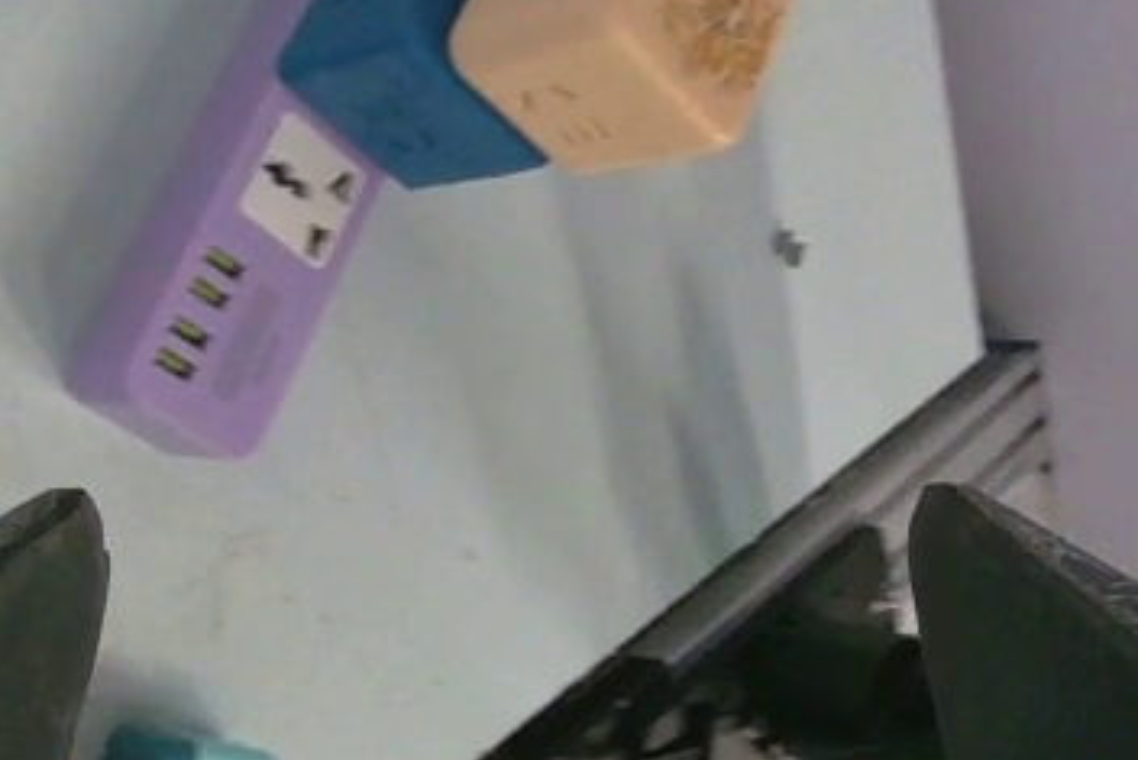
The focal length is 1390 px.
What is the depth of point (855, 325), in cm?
68.1
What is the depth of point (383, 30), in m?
0.356
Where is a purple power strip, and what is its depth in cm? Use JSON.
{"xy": [189, 350], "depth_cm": 37.0}
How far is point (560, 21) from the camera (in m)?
0.320
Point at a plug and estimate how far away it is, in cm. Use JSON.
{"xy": [370, 72], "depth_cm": 36.5}
